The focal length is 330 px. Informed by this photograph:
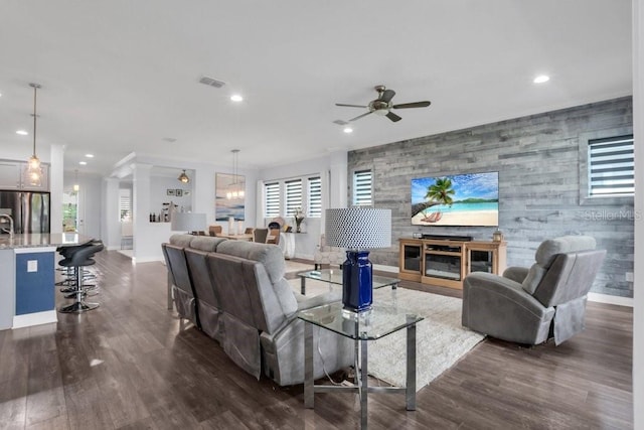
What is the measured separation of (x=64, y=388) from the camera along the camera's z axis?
2.25 m

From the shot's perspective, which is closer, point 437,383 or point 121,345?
point 437,383

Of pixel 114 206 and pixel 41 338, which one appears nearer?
pixel 41 338

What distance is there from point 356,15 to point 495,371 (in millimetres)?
3030

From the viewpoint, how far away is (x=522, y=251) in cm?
510

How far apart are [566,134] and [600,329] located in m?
2.76

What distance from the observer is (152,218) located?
9555 millimetres

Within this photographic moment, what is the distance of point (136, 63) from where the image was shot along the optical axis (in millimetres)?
3453

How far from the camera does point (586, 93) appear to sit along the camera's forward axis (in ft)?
14.2

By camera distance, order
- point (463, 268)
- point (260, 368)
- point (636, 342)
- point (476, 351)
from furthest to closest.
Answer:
1. point (463, 268)
2. point (476, 351)
3. point (260, 368)
4. point (636, 342)

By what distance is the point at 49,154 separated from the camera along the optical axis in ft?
25.5

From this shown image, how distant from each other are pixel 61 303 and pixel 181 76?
3.40 meters

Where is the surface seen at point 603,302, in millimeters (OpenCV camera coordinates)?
(3813, 1187, 4422)

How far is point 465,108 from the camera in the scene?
4895 mm

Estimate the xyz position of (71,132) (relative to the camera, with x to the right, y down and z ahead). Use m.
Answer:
(-4.69, -1.55, 6.11)

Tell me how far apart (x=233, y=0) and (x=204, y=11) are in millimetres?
291

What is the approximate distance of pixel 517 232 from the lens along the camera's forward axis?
514 centimetres

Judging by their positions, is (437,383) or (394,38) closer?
(437,383)

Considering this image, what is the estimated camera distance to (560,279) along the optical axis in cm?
274

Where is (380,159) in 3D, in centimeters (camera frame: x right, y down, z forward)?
(127, -120, 704)

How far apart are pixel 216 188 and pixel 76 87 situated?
5.43m

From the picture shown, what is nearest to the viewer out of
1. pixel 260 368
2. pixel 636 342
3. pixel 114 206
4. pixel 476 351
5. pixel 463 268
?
pixel 636 342

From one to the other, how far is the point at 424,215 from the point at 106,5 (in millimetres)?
5440
